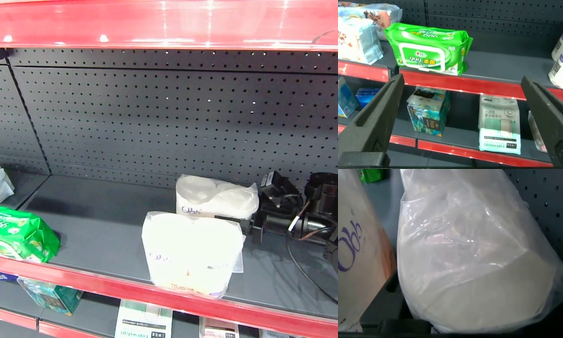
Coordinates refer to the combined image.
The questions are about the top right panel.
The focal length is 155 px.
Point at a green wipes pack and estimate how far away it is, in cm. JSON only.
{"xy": [429, 47], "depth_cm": 35.2}
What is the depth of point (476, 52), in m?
0.489
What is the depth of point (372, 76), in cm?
44.4
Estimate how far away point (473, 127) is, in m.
0.794
